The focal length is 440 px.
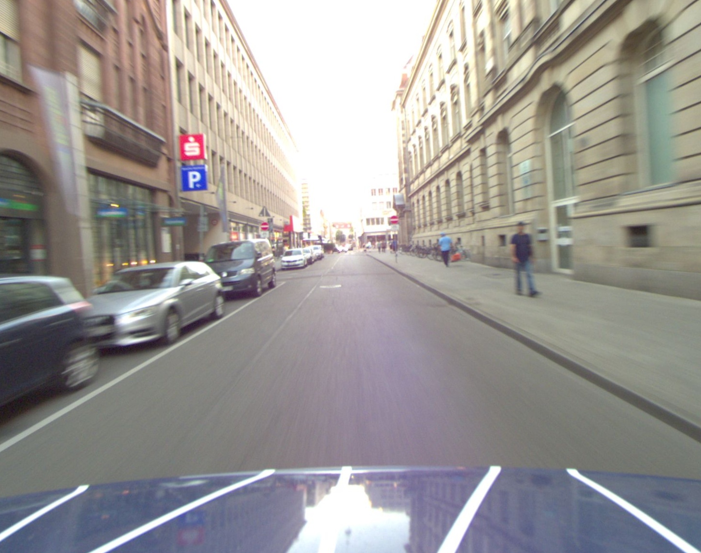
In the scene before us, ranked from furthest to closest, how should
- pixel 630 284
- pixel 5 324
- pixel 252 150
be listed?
pixel 252 150 > pixel 630 284 > pixel 5 324

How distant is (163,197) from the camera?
17.9m

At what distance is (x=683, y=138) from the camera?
27.2ft

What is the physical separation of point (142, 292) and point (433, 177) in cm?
2972

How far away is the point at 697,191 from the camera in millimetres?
8045

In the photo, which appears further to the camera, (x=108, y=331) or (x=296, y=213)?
(x=296, y=213)

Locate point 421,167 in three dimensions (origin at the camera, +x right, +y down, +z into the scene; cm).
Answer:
(691, -1063, 4207)

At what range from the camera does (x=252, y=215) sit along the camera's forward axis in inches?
1408

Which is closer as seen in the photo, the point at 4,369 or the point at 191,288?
the point at 4,369

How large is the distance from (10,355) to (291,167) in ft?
210

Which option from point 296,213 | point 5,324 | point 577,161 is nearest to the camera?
point 5,324

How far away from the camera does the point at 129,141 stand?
1459 cm

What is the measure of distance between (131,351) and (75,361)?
164 cm

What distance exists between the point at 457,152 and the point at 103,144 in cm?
2125

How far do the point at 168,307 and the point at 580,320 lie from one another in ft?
23.5

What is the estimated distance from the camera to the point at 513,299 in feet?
35.0

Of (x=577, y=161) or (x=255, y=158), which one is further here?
(x=255, y=158)

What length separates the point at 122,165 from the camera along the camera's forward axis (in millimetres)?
14703

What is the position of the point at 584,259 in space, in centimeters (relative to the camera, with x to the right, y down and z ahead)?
(622, -48, 1176)

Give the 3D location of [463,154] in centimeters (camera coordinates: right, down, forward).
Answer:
(690, -750, 2650)

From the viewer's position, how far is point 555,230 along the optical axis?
1488cm

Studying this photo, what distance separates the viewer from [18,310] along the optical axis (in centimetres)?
463

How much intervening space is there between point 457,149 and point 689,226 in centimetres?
2153
